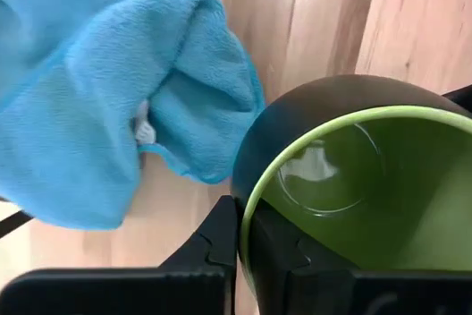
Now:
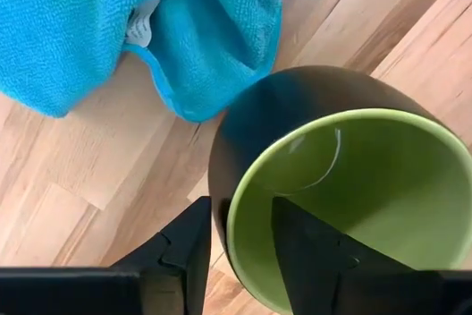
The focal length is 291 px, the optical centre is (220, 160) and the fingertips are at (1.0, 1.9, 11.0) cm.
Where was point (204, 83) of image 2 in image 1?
[211, 146]
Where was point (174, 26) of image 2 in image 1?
[168, 114]
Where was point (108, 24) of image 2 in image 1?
[120, 139]
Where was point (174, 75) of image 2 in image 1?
[185, 152]
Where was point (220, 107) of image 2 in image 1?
[236, 158]
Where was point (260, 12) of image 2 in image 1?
[229, 66]
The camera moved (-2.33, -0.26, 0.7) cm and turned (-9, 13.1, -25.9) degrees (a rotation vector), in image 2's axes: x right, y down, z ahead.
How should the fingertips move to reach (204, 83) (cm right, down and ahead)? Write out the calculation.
Same point in image 1: (211, 146)
Lens distortion: small
With the camera's turn undone = (211, 146) rotated by (9, -13.1, 25.9) degrees = (162, 82)
Parallax in x = 162 - 204 = -42 px
Pixels from centre = 162 - 220 = -58 px
Depth = (focal length · move right - pixels from centre · move ahead) / parallax = (291 · (-2.33) - (-58) · 0.7) / (-42) = (-678.03 - (-40.6)) / (-42) = -637.43 / (-42) = 15.2 cm
Right of the camera = (x - centre x) · depth / focal length = (204 - 220) · 15.2 / 291 = -0.8 cm
Down from the camera = (y - centre y) · depth / focal length = (83 - 160) · 15.2 / 291 = -4.0 cm
Offset = (right, down, depth) - fingertips = (-0.8, -4.0, 15.2) - (1.0, 1.9, 11.0) = (-1.8, -5.9, 4.2) cm
Is that point where the fingertips would close? no
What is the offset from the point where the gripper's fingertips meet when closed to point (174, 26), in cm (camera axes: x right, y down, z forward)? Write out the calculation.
Same point in image 1: (168, 114)
Lens distortion: small
With the camera's turn undone = (168, 114) rotated by (9, -13.1, 25.9) degrees = (133, 26)
Parallax in x = 133 - 174 = -41 px
Pixels from centre = 133 - 220 = -87 px
Depth = (focal length · move right - pixels from centre · move ahead) / parallax = (291 · (-2.33) - (-87) · 0.7) / (-41) = (-678.03 - (-60.9)) / (-41) = -617.13 / (-41) = 15.1 cm
Right of the camera = (x - centre x) · depth / focal length = (174 - 220) · 15.1 / 291 = -2.4 cm
Down from the camera = (y - centre y) · depth / focal length = (26 - 160) · 15.1 / 291 = -7.0 cm
Offset = (right, down, depth) - fingertips = (-2.4, -7.0, 15.1) - (1.0, 1.9, 11.0) = (-3.4, -8.9, 4.1) cm
Is that point where the fingertips would close? no
